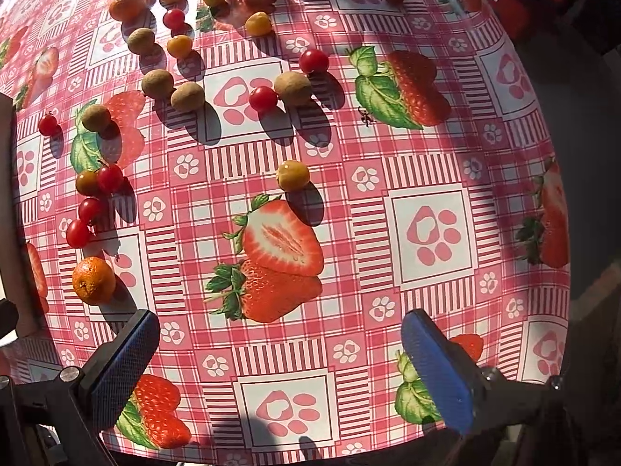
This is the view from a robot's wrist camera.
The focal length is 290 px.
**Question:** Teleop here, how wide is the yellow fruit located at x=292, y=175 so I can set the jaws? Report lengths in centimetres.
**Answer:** About 2.1 cm.

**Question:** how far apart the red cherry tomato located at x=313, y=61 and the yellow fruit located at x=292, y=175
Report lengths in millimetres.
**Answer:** About 90 mm.

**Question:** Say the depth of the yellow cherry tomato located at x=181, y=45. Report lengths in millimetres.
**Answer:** About 191 mm.

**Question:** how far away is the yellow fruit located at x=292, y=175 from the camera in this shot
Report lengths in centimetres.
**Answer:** About 18.2 cm.

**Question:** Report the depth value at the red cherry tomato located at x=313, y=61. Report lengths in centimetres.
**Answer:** About 18.4 cm.

